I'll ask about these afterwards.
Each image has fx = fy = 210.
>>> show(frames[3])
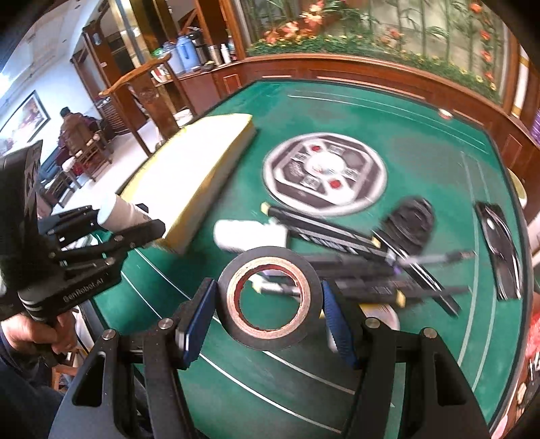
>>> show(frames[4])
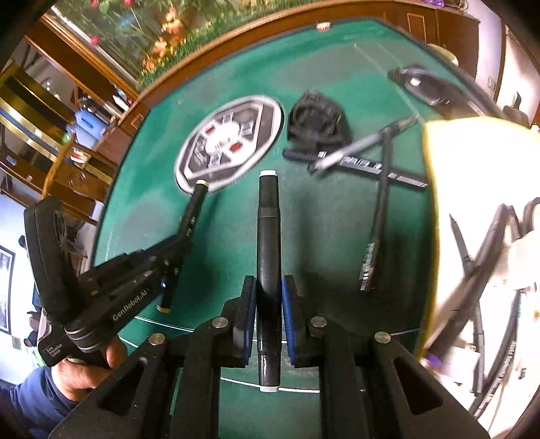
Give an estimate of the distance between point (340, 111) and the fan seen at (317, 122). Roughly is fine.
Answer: 23 mm or so.
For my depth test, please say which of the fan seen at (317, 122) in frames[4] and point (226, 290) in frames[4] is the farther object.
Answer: I think point (226, 290) in frames[4].
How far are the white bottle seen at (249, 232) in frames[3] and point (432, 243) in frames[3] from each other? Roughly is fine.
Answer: The distance is about 226 mm.
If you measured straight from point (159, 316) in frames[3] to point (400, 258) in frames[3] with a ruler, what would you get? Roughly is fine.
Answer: I get 284 mm.
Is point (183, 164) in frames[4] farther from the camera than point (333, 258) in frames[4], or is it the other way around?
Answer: Point (183, 164) in frames[4] is farther.
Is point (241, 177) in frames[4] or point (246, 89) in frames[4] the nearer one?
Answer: Should be point (241, 177) in frames[4].
